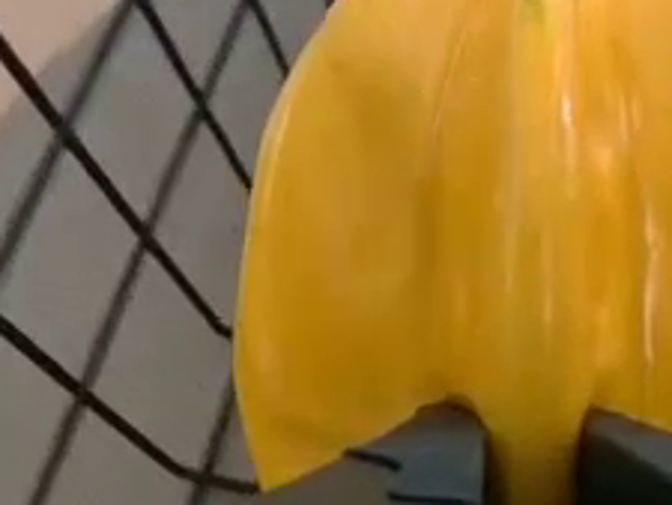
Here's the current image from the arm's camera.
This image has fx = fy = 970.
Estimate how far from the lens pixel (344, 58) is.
Approximately 11.8 cm.
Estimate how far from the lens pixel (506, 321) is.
Approximately 10.1 cm.
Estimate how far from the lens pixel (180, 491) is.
Approximately 18.6 cm.
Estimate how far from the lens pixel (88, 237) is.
Approximately 21.7 cm.
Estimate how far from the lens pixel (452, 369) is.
Approximately 10.6 cm.
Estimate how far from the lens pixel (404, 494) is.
Approximately 6.7 cm.
